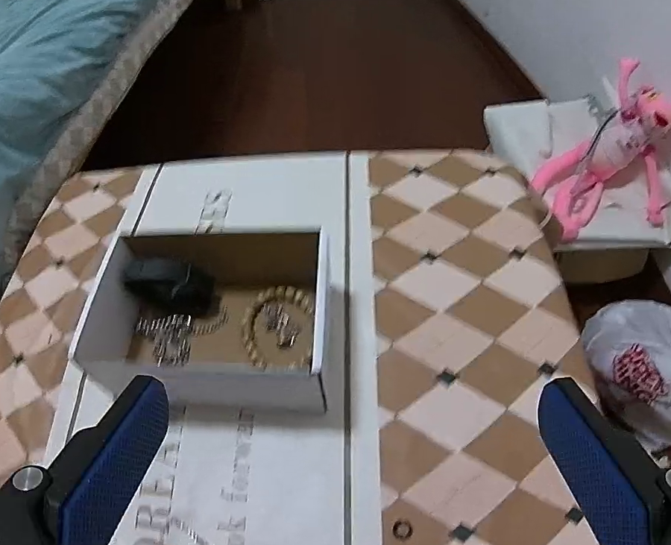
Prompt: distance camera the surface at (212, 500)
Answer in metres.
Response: 0.291 metres

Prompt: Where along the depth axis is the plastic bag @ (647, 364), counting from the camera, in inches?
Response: 23.4 inches

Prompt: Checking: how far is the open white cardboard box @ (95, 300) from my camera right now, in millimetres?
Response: 319 millimetres

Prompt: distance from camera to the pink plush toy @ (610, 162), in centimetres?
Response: 78.7 centimetres

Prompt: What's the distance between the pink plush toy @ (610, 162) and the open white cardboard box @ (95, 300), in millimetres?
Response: 903 millimetres

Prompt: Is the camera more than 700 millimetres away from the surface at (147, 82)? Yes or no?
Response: Yes

